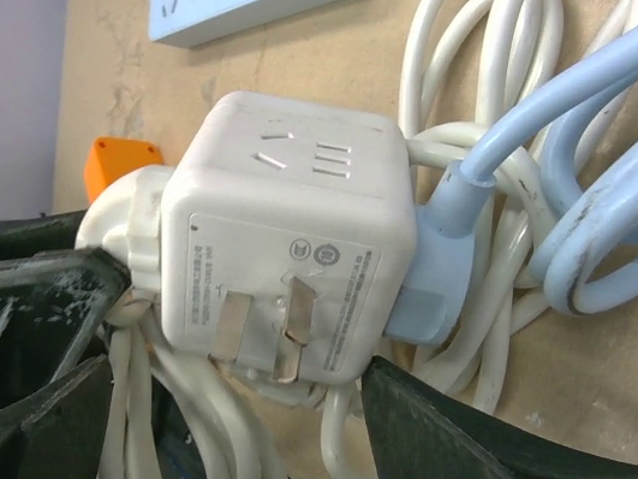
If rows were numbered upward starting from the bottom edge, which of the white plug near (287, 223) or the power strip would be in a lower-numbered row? the white plug
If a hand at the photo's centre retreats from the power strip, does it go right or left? right
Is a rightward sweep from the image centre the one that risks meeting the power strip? no
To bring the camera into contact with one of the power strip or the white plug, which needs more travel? the power strip
